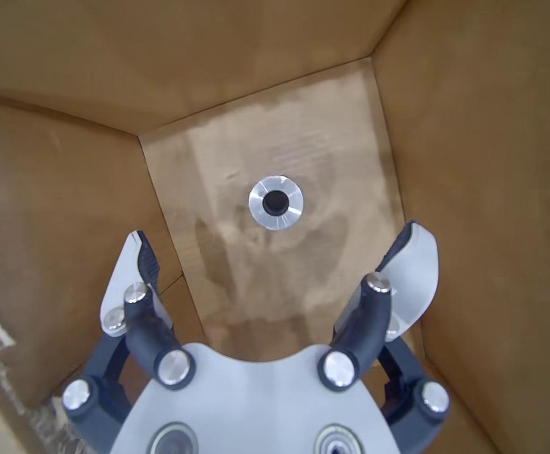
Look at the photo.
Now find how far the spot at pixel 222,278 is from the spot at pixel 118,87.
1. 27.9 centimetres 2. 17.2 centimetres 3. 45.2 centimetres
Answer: 2
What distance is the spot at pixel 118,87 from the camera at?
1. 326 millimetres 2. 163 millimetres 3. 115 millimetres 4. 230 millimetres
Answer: 3
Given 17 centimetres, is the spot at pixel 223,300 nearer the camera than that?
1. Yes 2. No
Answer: 2
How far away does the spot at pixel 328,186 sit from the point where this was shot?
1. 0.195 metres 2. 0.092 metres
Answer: 1
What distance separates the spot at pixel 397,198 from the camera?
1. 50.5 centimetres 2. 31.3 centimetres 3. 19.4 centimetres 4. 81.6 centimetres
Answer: 3
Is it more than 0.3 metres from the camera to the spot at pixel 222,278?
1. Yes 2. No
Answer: 2
